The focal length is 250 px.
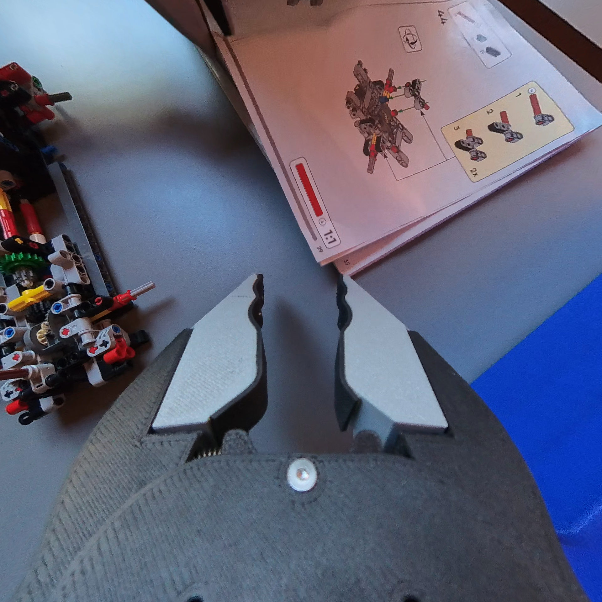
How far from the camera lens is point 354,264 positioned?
16.4cm

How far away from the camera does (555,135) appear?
165 mm

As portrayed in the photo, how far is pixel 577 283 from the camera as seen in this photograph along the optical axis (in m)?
0.157

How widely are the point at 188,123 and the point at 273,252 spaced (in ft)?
0.401

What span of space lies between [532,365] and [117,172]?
0.290m

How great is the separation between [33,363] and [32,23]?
0.938ft

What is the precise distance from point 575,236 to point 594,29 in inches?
6.10

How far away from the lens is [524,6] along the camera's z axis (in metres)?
0.184

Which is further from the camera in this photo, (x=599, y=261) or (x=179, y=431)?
(x=599, y=261)

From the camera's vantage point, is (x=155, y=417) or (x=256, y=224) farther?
(x=256, y=224)

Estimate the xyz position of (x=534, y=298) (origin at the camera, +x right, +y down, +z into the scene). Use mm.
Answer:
(146, -1, 158)

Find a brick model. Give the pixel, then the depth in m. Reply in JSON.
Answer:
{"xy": [58, 325], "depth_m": 0.151}

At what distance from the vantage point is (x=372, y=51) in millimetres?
173

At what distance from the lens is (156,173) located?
0.188 metres

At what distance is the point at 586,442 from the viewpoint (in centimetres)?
7.0

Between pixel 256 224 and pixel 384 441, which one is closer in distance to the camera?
pixel 384 441

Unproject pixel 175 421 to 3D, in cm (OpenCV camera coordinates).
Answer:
(-3.1, 3.0, 6.3)

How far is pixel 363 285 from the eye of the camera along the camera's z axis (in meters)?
0.167
